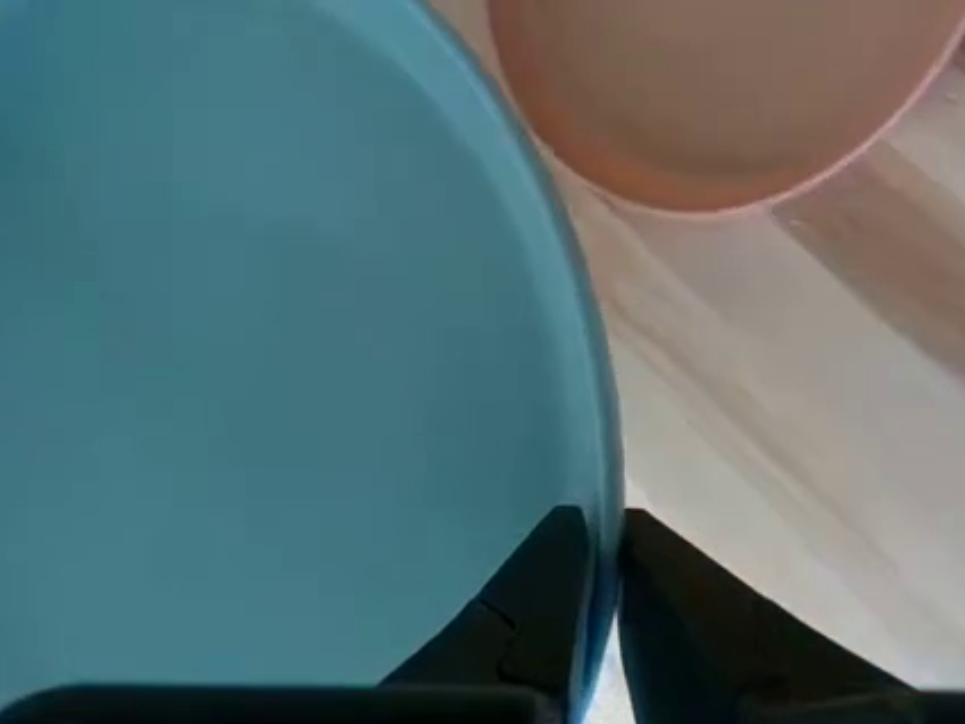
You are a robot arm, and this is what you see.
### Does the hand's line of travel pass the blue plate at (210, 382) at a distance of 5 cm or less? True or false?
False.

